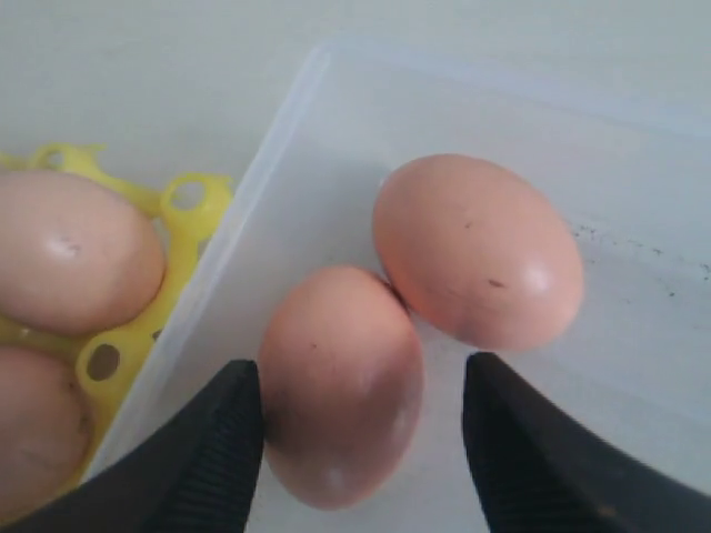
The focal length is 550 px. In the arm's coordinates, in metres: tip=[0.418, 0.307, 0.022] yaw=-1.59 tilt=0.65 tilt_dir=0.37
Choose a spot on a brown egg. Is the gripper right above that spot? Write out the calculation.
Brown egg: at (341, 376)
Going straight down, the gripper lands at: (360, 398)
Gap right in the image ≈ -0.004 m
Gap up in the image ≈ 0.004 m
Image right, in the arm's axes = (cos(yaw), sin(yaw)) = (cos(-1.59), sin(-1.59)) = (-0.019, -1.000)
Image up, in the arm's axes = (-sin(yaw), cos(yaw)) = (1.000, -0.019)
Move = gap right × image right + gap up × image up = -0.004 × (-0.019, -1.000) + 0.004 × (1.000, -0.019) = (0.004, 0.004) m
New position = tip + move = (0.418, 0.307) + (0.004, 0.004) = (0.422, 0.311) m
Length of the move = √(0.004² + 0.004²) = 0.006 m
Lined up (within 0.02 m)? 0.006 < 0.02, so yes
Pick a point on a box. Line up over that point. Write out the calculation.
Box: at (623, 167)
Going straight down, the gripper lands at: (360, 398)
Gap right in the image ≈ 0.068 m
Gap up in the image ≈ 0.066 m
Image right, in the arm's axes = (cos(yaw), sin(yaw)) = (cos(-1.59), sin(-1.59)) = (-0.019, -1.000)
Image up, in the arm's axes = (-sin(yaw), cos(yaw)) = (1.000, -0.019)
Move = gap right × image right + gap up × image up = 0.068 × (-0.019, -1.000) + 0.066 × (1.000, -0.019) = (0.065, -0.069) m
New position = tip + move = (0.418, 0.307) + (0.065, -0.069) = (0.483, 0.238) m
Length of the move = √(0.065² + (-0.069)²) = 0.095 m
Lined up before moving (within 0.02 m)? 0.095 ≥ 0.02, so no
